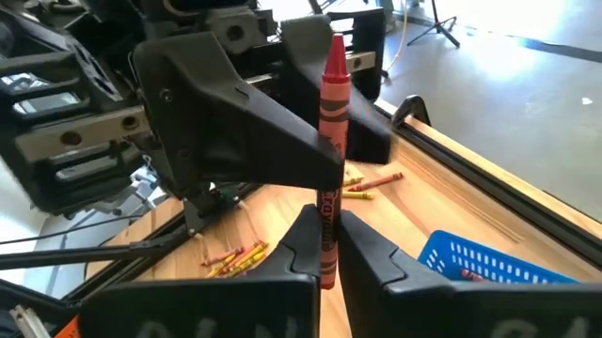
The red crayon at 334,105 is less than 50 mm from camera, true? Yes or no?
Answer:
no
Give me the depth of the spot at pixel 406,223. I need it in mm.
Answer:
Depth: 427 mm.
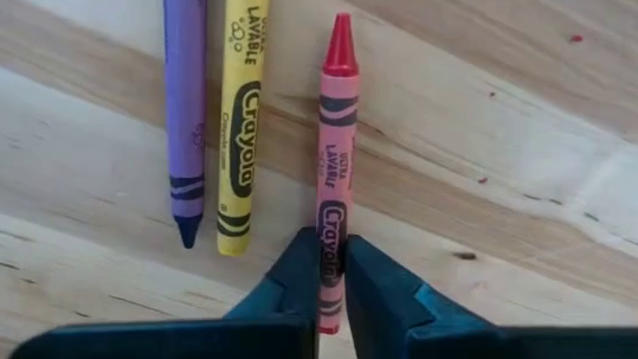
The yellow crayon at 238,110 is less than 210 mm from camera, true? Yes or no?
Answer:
yes
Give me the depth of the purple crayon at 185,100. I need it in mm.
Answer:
Depth: 84 mm.
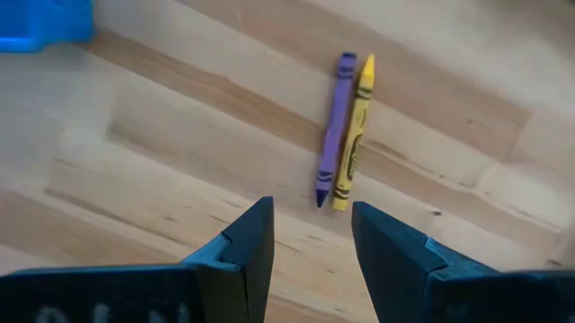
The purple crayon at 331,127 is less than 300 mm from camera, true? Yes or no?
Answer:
yes
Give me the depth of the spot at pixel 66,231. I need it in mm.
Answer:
Depth: 182 mm.
